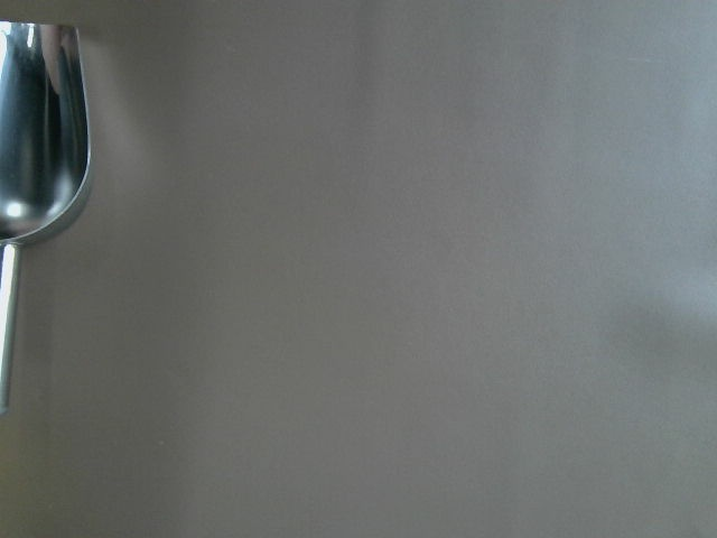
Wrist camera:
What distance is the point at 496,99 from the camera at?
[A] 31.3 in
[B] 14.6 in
[B]
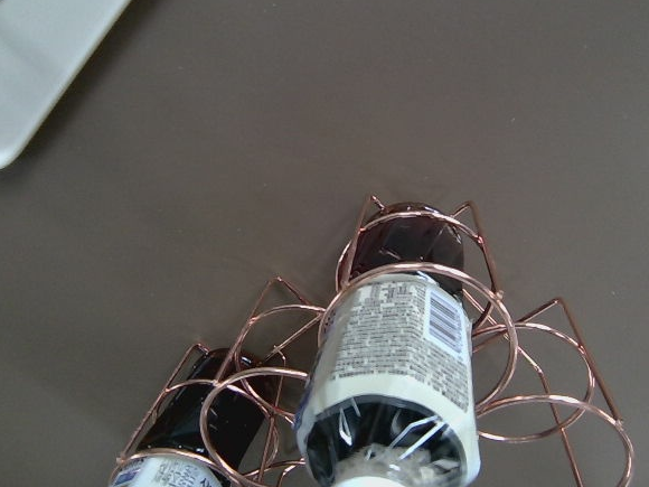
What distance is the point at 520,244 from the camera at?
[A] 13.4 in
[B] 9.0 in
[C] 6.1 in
[A]
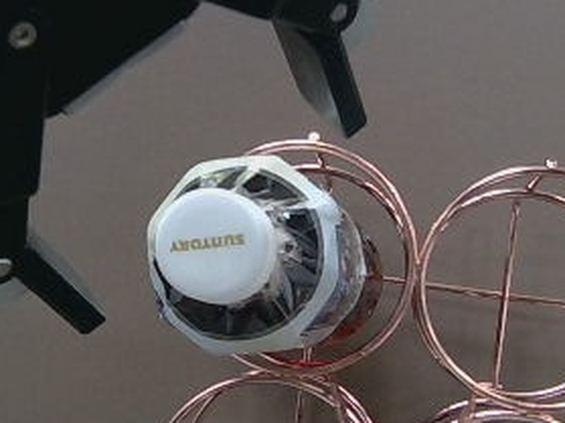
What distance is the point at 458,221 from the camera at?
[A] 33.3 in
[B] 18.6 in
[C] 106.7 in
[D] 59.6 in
[B]
